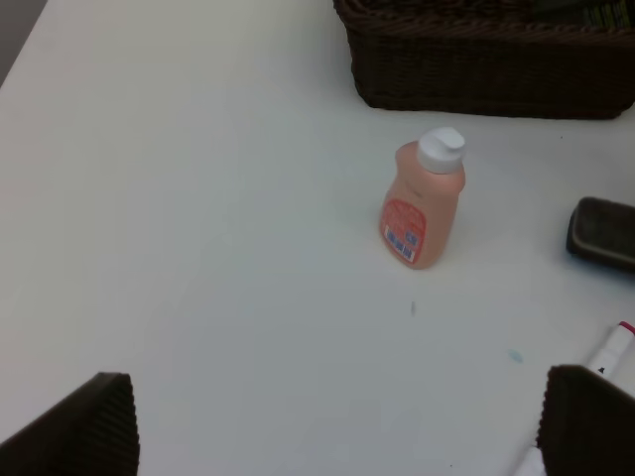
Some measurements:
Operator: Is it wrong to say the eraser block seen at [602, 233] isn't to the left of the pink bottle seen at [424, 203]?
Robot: no
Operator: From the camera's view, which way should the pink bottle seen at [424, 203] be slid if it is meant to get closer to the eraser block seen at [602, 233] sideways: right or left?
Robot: right
